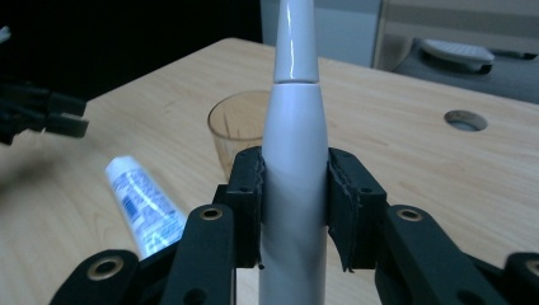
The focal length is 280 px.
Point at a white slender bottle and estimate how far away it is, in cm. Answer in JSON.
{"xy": [294, 144], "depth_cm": 9.0}
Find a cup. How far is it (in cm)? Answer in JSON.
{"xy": [237, 117], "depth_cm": 28.1}
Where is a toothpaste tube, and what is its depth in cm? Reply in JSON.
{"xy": [155, 220], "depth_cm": 25.9}
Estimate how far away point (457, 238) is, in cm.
24.3
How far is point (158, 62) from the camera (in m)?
1.457
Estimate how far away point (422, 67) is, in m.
1.645
